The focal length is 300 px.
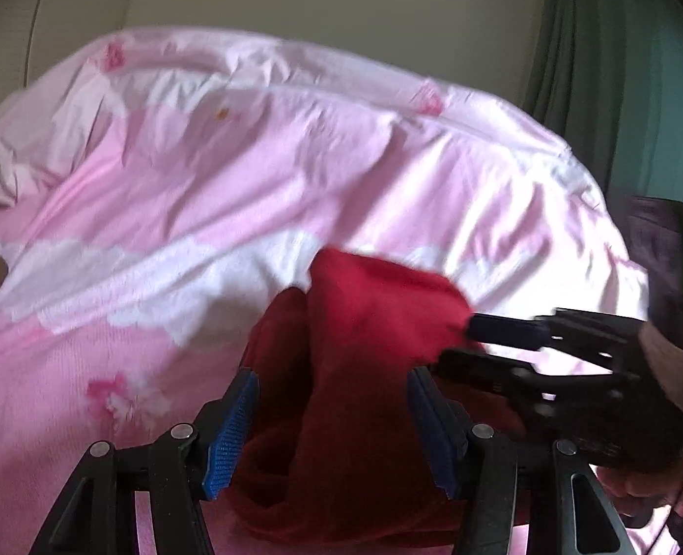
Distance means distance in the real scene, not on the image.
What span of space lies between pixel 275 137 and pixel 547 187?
1.651 feet

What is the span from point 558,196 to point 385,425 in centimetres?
58.1

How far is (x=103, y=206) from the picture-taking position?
29.3cm

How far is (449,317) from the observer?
191mm

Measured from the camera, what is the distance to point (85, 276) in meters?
0.220

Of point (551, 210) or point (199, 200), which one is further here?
point (551, 210)

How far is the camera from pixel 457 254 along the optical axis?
0.325 m

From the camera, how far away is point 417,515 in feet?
0.296

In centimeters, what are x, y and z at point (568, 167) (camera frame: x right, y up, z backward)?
(55.0, 27.5, -54.5)

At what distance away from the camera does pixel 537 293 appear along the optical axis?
30.5cm

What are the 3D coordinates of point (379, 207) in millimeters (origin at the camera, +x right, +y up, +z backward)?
(42, 77, -327)

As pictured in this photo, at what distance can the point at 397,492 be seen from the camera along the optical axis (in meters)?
0.096

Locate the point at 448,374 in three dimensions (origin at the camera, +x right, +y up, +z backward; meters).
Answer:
(0.055, -0.048, -0.140)

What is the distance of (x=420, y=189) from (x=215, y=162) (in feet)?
0.842

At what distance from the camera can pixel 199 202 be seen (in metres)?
0.305

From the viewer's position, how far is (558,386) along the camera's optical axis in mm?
95

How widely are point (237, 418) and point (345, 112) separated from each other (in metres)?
0.423

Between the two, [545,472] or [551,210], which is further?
[551,210]

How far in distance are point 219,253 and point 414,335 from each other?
19.3cm

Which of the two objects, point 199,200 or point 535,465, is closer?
point 535,465

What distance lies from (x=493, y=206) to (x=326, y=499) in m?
0.399

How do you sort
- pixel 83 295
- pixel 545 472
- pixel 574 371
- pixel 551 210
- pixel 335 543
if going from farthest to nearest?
1. pixel 551 210
2. pixel 574 371
3. pixel 83 295
4. pixel 335 543
5. pixel 545 472

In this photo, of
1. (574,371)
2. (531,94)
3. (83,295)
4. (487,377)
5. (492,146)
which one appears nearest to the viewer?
(487,377)
